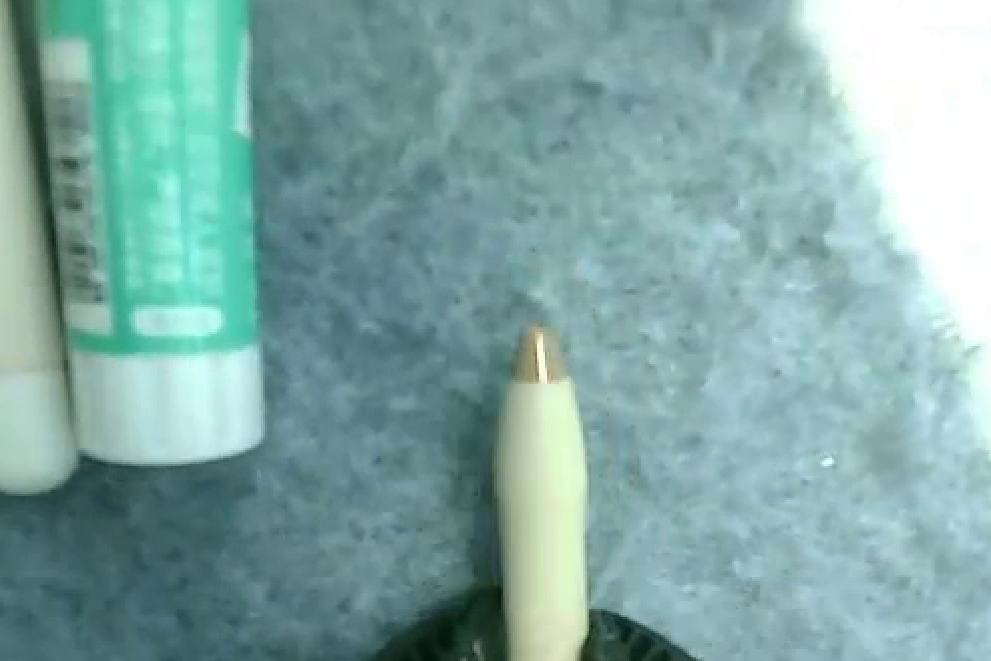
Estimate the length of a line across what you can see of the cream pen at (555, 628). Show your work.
Real size ≈ 1.0 cm
Endpoints: (505, 629), (587, 628)
Size in the image = √((587 − 505)² + (629 − 628)²) = 82 px
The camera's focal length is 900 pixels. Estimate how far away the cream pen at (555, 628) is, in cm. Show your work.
Distance = focal length × real size ÷ size in the image = 900 × 1.0 ÷ 82 = 11.0 cm
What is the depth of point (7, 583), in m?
0.119
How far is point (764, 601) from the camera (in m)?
0.125
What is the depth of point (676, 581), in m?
0.123
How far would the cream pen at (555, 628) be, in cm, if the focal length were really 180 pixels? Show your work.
Distance = focal length × real size ÷ size in the image = 180 × 1.0 ÷ 82 = 2.2 cm
